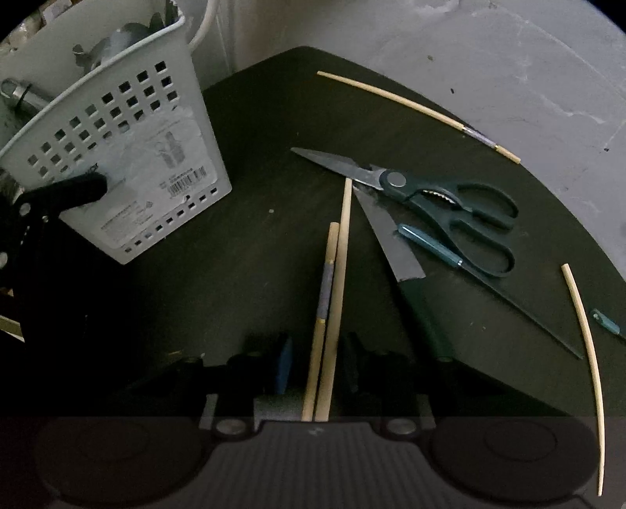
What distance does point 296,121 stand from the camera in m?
0.260

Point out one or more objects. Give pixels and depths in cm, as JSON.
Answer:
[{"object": "blue-handled dark chopstick", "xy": [430, 245], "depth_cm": 20.8}, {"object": "knife", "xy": [391, 243], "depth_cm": 21.3}, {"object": "grey perforated basket", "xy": [129, 157], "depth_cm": 13.9}, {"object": "black mat", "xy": [254, 157], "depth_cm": 24.1}]

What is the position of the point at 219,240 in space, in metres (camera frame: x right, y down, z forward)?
(-0.073, -0.022, 0.210)

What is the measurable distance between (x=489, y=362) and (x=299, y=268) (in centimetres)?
15.0

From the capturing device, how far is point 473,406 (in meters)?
0.063

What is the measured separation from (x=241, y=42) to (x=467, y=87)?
38.0cm

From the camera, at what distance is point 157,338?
18.1 centimetres

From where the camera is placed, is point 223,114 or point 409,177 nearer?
point 409,177

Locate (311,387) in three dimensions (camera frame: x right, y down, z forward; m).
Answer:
(-0.003, 0.064, 0.152)

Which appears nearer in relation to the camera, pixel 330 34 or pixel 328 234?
pixel 328 234

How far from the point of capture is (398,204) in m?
0.229

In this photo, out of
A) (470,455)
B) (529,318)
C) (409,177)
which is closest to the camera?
(470,455)

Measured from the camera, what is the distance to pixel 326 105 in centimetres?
27.2

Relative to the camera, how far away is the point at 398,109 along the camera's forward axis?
0.900ft

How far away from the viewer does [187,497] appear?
0.117ft

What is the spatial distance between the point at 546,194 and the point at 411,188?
0.180 m

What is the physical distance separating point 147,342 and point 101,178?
11.6 centimetres

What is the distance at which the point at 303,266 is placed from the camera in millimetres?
210
